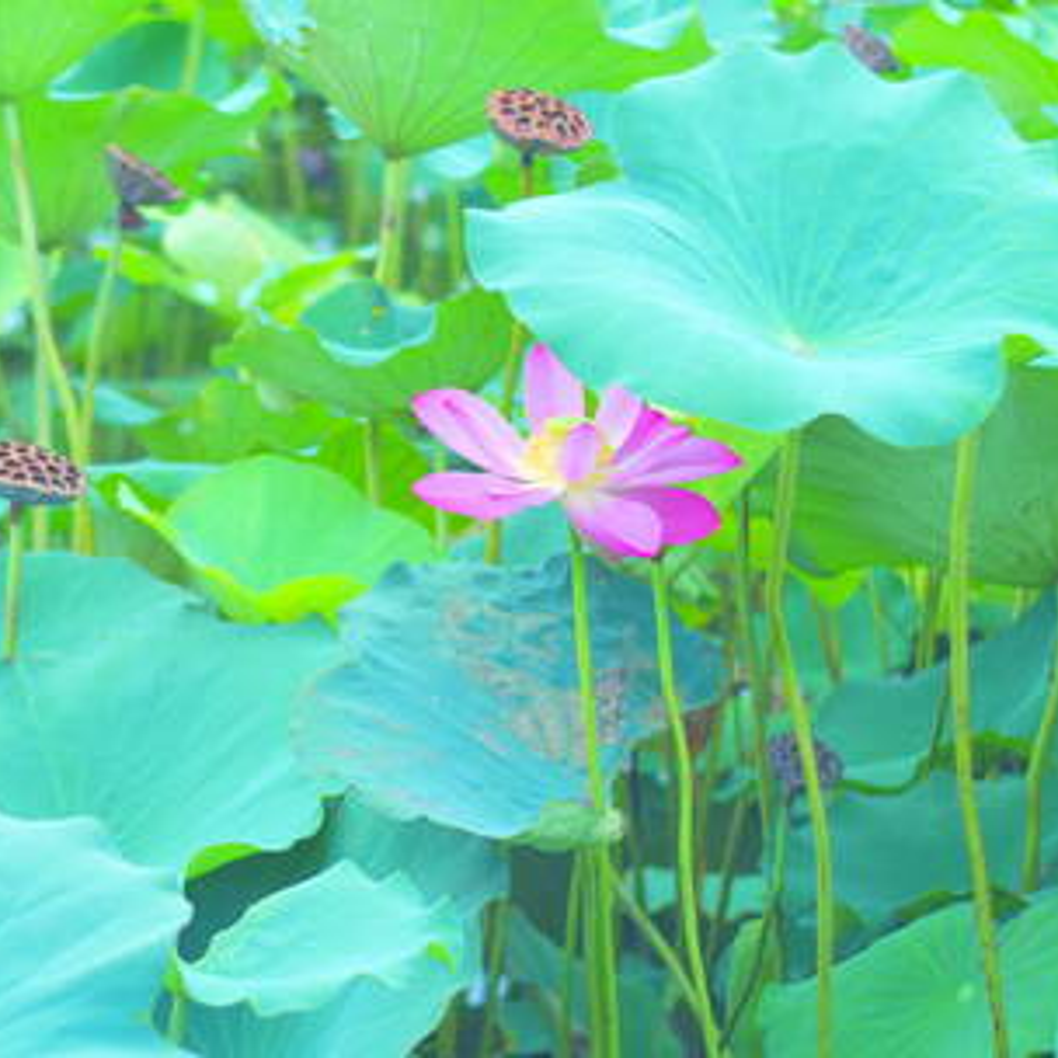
(1) Measure the pink lotus flower for me, longest side. Round it.
Solution: 0.2 m
(2) Distance from the large round lotus leaf at x=805, y=248 to the lotus seed pod at x=26, y=475?
[a] 1.3 m
[b] 0.6 m
[c] 0.9 m
Solution: b
(3) Can you tell how far the pink lotus flower is from the camera?
[a] 9.8 m
[b] 2.5 m
[c] 19.3 m
[d] 4.9 m
Solution: b
(4) Camera-to-large round lotus leaf at x=805, y=248 range?
[a] 6.2 m
[b] 4.0 m
[c] 2.6 m
Solution: c
